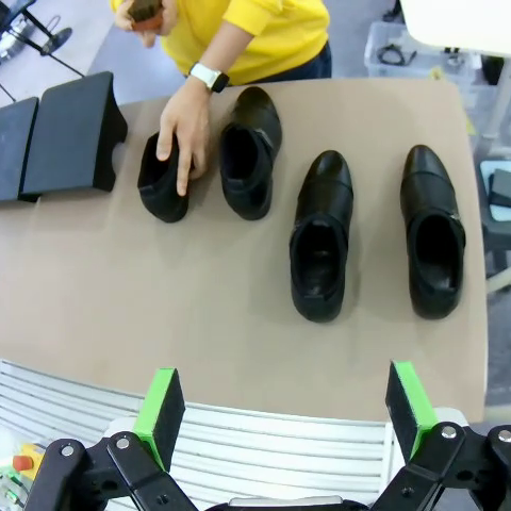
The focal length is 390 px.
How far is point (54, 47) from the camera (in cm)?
264.7
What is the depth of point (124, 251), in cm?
66.0
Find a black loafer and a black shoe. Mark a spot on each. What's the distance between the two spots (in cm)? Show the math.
Black loafer: at (319, 234), depth ≈ 54.5 cm
Black shoe: at (251, 137), depth ≈ 59.9 cm
Offset in the image plane ≈ 19.0 cm
Depth offset = 59.9 − 54.5 = 5.4 cm
Total distance = √(offset in the image plane² + depth offset²) = √(19.0² + 5.4²) = 19.8 cm
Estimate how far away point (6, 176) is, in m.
0.712
